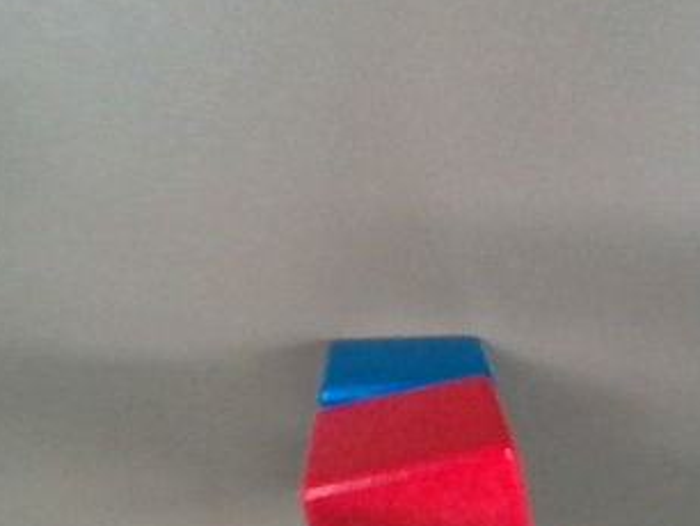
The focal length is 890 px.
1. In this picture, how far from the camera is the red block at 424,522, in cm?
19.5 centimeters
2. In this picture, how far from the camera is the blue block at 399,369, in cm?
25.9 centimeters
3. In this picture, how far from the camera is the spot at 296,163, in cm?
27.7 centimeters
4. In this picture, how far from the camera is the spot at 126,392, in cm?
29.3 centimeters
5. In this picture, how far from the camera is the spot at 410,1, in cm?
26.6 centimeters
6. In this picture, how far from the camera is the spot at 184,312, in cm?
28.7 centimeters
